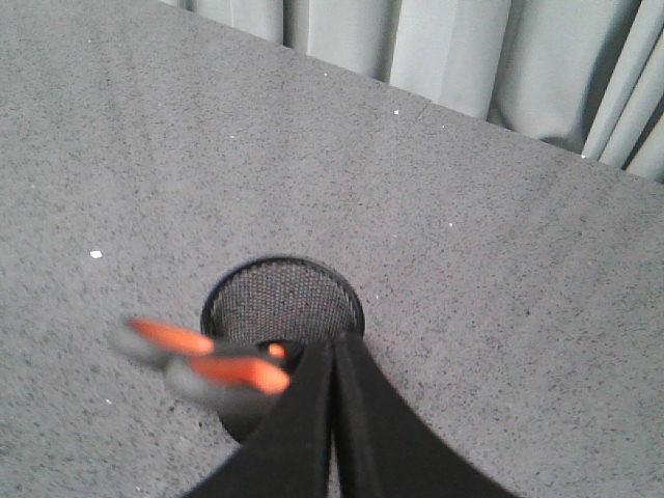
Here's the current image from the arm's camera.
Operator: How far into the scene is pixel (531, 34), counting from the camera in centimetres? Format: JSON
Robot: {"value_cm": 57.7}
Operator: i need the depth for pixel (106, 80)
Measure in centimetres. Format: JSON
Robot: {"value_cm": 57.8}
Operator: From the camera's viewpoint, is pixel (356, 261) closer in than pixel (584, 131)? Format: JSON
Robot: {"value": true}
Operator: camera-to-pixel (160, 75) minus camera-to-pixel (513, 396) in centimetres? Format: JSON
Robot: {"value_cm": 22.8}
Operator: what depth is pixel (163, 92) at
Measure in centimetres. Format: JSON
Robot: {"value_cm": 57.6}
